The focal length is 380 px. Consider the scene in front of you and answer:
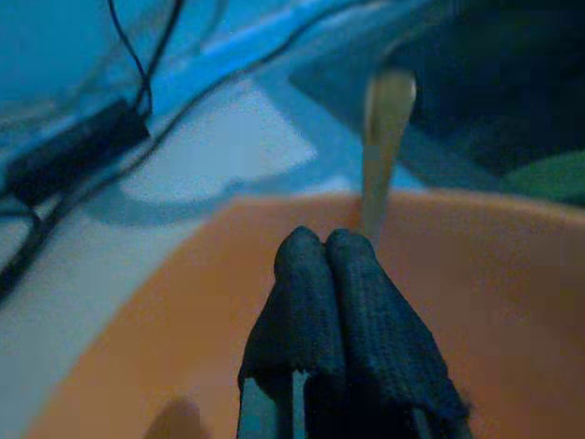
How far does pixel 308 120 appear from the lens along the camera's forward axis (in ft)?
1.001

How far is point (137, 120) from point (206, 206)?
13.6cm

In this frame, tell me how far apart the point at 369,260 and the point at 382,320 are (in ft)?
0.057

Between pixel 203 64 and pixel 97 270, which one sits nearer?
pixel 97 270

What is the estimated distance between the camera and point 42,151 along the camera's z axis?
0.335 meters

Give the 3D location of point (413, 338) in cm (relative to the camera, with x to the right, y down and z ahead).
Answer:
(2.0, 1.9, 6.1)

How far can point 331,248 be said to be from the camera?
8.9 cm

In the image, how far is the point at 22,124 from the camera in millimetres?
340

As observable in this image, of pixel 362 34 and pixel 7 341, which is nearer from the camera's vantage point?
pixel 7 341

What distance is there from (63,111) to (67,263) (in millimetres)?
160

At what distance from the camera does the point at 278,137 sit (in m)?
0.300

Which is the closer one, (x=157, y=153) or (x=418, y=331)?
(x=418, y=331)

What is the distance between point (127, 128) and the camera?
339 millimetres

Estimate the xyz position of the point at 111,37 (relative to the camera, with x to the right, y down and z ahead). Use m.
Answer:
(-0.156, -0.156, 0.325)

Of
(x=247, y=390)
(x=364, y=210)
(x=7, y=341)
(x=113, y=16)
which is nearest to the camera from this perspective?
(x=247, y=390)

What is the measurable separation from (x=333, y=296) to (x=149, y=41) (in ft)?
1.129

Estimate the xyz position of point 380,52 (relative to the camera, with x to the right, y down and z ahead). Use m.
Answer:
(0.081, -0.155, 0.353)

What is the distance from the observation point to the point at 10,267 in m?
0.276

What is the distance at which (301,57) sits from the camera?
382mm

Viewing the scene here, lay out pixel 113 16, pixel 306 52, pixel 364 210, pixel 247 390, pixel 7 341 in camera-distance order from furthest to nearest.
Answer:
pixel 306 52 > pixel 113 16 > pixel 7 341 > pixel 364 210 > pixel 247 390

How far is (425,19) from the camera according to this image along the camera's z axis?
0.376 meters

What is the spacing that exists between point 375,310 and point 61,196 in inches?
13.29

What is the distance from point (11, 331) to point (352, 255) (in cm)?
25.5
